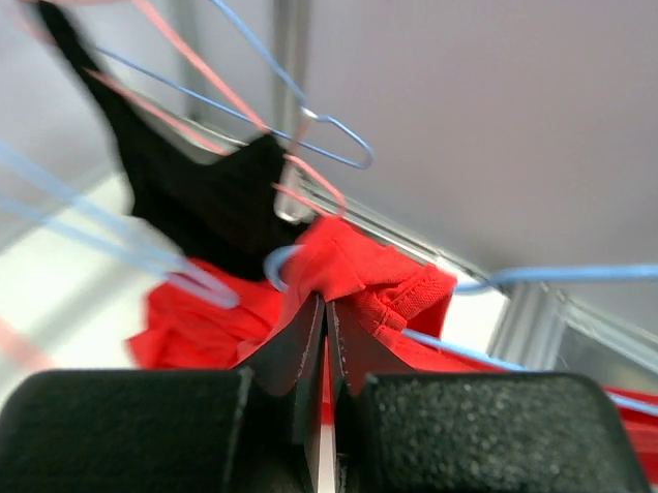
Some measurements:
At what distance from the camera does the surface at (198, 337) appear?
~54.3 centimeters.
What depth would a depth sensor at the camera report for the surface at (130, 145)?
~48.8 centimeters.
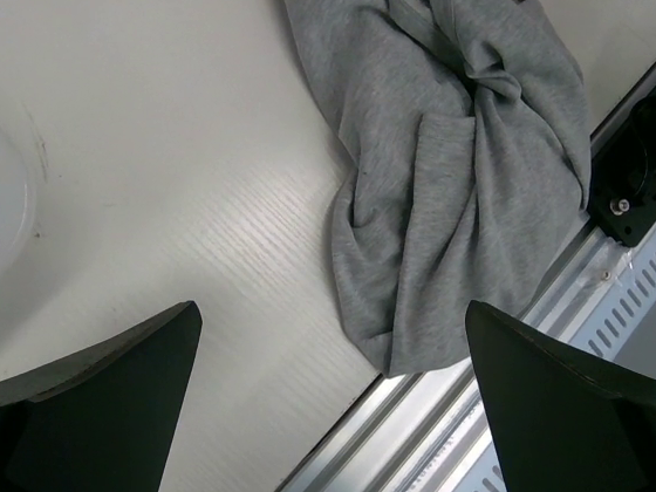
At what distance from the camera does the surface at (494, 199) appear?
~28.4 centimeters.
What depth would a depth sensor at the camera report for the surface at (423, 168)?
~27.8 centimeters.
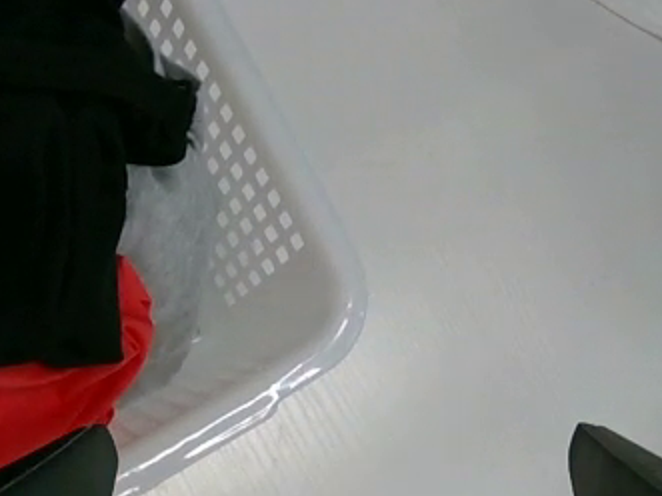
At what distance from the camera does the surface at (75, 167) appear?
~25.5 centimeters.
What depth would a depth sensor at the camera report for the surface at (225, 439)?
~29.2 centimeters.
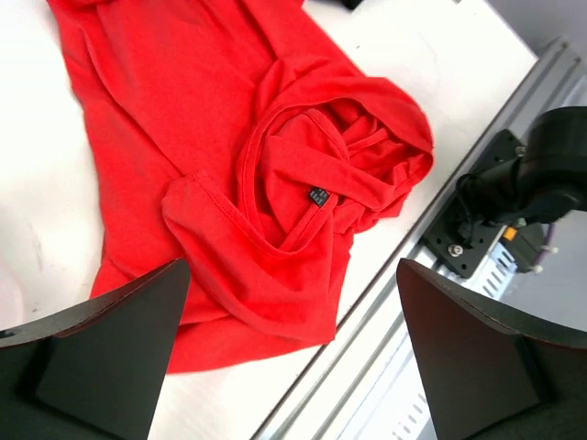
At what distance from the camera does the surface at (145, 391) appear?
~10.8 centimeters.
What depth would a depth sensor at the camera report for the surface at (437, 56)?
~45.2 centimeters.
